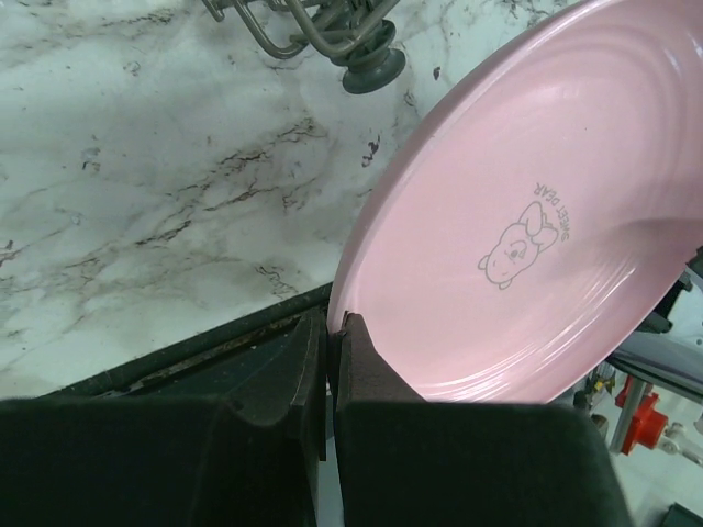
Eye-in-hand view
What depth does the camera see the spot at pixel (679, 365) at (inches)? around 26 inches
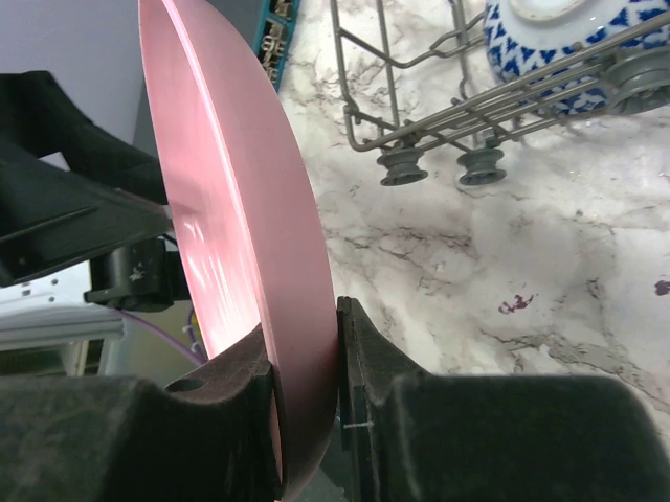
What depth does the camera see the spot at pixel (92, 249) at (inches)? around 8 inches
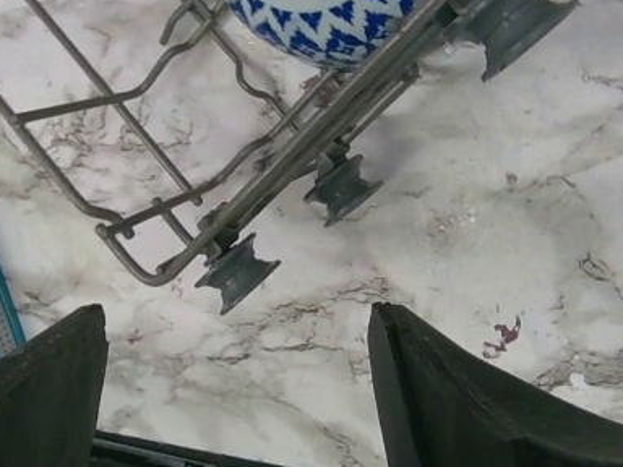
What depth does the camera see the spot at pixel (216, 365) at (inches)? around 14 inches
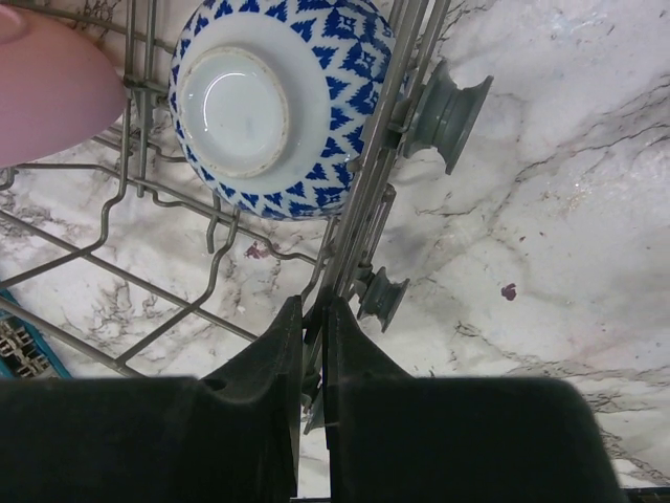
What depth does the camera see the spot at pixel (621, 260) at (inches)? around 8 inches
